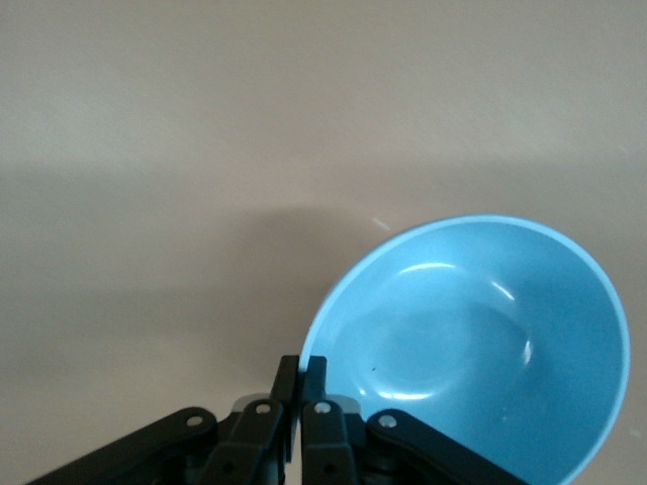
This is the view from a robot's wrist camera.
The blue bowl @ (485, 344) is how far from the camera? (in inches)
6.7 in
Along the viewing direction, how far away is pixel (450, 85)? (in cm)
25.4 cm
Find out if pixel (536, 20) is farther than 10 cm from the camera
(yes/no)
yes
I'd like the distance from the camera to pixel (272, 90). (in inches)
9.7 in
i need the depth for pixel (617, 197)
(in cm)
27.9 cm
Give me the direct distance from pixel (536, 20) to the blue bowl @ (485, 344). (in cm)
21.3 cm
